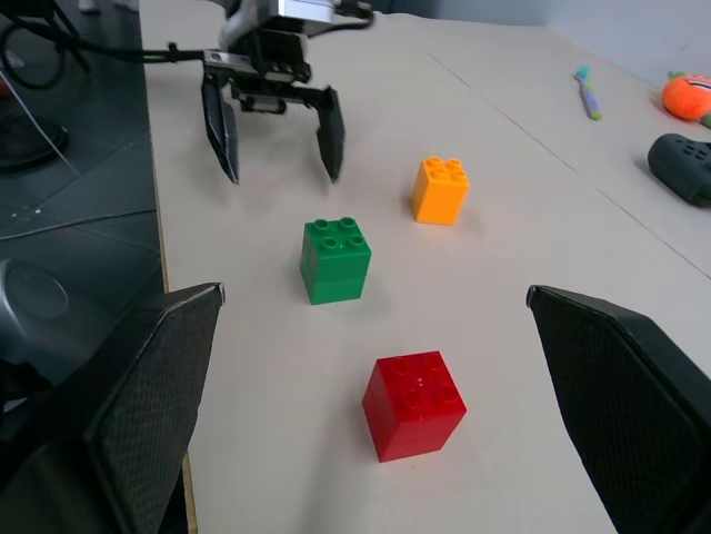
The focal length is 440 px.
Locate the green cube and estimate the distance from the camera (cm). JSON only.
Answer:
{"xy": [334, 257], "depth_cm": 23.7}

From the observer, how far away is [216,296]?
0.098 m

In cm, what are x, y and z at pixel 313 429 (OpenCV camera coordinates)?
(-1.8, 7.7, 20.2)

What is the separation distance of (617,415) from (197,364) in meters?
0.074

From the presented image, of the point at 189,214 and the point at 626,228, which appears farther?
the point at 626,228

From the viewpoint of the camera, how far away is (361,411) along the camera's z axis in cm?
21.3

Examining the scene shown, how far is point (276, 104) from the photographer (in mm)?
343

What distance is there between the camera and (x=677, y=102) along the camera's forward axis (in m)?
0.632

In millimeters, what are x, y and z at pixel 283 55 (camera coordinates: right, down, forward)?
(-48, -144, 306)

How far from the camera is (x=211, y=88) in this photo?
30.4cm

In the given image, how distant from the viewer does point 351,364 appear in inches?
9.12

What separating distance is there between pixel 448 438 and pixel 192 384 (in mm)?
145

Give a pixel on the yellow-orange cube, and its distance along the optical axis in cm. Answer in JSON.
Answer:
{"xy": [439, 188], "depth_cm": 31.2}

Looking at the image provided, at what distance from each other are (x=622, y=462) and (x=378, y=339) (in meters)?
0.182

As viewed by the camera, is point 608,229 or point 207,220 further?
point 608,229

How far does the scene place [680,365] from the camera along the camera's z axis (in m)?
0.062

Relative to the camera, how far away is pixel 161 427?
0.224ft

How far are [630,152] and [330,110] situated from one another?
0.374 m

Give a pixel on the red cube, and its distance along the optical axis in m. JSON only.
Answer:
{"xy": [413, 404], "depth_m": 0.177}
